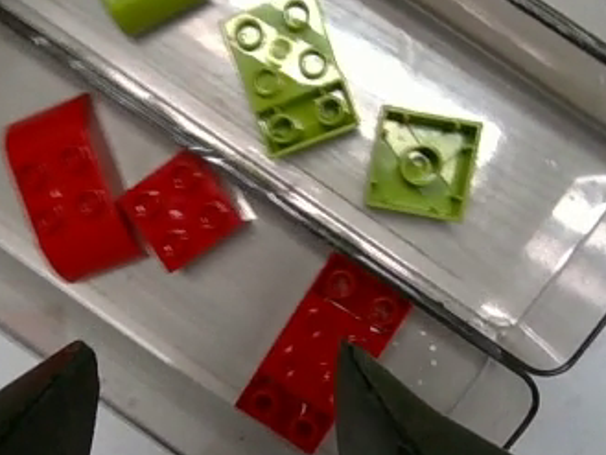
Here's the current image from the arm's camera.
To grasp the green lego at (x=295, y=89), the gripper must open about 3 centimeters.
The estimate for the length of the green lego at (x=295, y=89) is 5 centimeters.
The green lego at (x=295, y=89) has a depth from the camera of 23 centimeters.
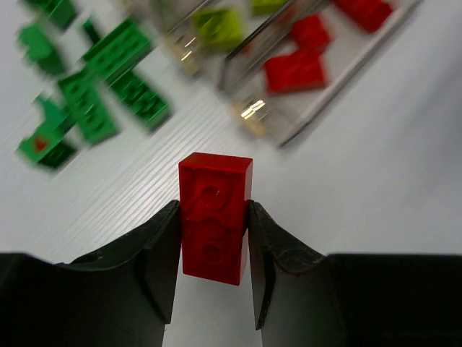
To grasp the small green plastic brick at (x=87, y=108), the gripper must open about 3 centimeters.
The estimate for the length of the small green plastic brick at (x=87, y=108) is 7 centimeters.
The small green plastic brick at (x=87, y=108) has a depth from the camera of 25 centimeters.
